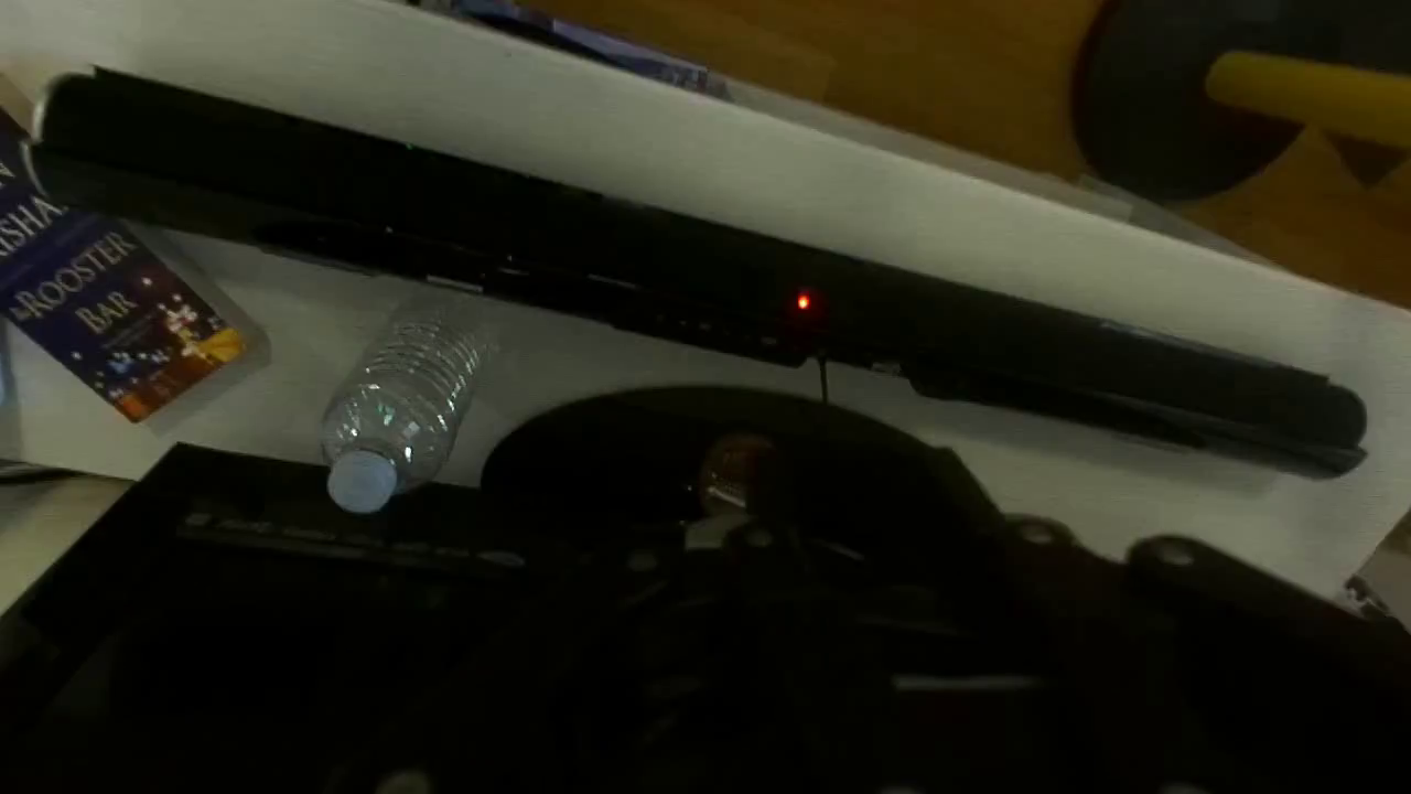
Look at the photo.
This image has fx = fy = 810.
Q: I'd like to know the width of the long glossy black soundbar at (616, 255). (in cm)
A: 7.2 cm
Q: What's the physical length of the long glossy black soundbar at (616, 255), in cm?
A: 84.4 cm
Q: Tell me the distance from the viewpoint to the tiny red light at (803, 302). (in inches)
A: 18.7 in
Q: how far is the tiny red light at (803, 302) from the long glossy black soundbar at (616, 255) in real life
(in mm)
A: 111 mm
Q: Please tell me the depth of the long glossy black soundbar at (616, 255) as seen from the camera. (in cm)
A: 45.4 cm
